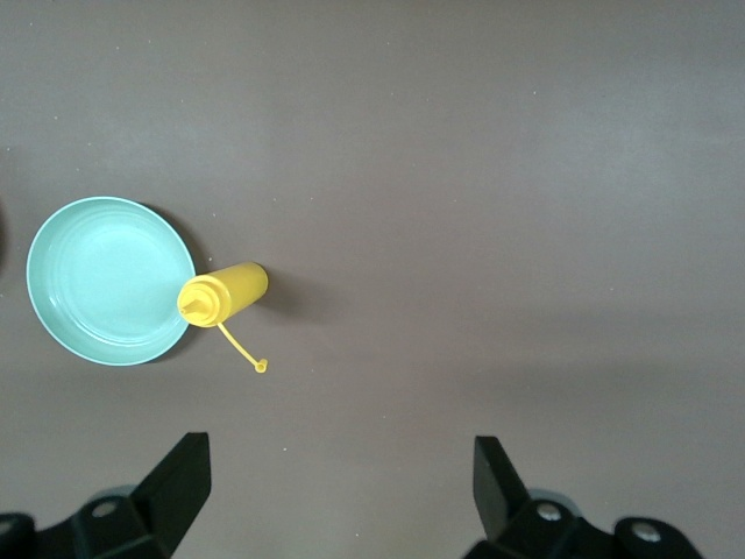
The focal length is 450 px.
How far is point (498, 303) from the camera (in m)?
0.534
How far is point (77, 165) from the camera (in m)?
0.521
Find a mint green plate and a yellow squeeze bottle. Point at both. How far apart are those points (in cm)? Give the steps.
Mint green plate: pixel (110, 267), depth ≈ 53.3 cm
Yellow squeeze bottle: pixel (211, 297), depth ≈ 38.5 cm
Offset in the image plane ≈ 17.8 cm
Depth offset = 53.3 − 38.5 = 14.8 cm
Distance = √(offset in the image plane² + depth offset²) = √(17.8² + 14.8²) = 23.1 cm
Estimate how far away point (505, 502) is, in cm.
11.3
